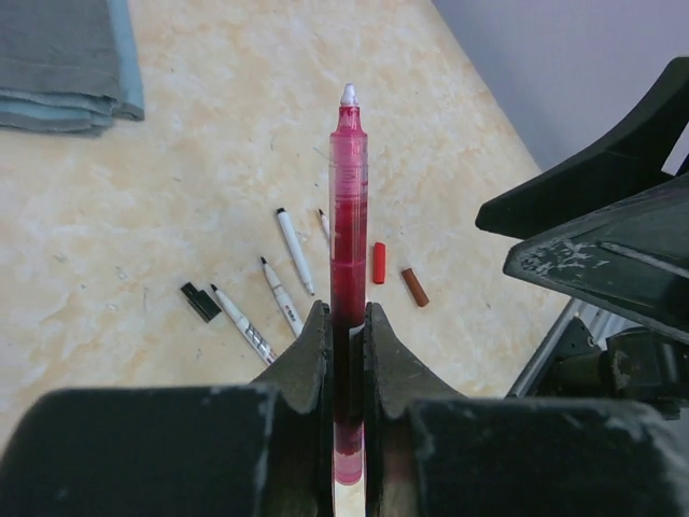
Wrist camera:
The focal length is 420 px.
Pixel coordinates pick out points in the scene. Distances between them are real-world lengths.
Measured point to point, pixel <333, 61> and pixel <300, 221> are 0.220m apart.
Comparing pixel <652, 98> and pixel <389, 175>, the more distant object is pixel <389, 175>.
From where the picture was taken, pixel <158, 159> is about 0.345m away.
The z-distance from the camera to pixel <672, 121> is 0.190m.
The distance from the camera to pixel <300, 221> comes out to 0.399m.
The z-distance from the camera to pixel <333, 61> is 0.493m.
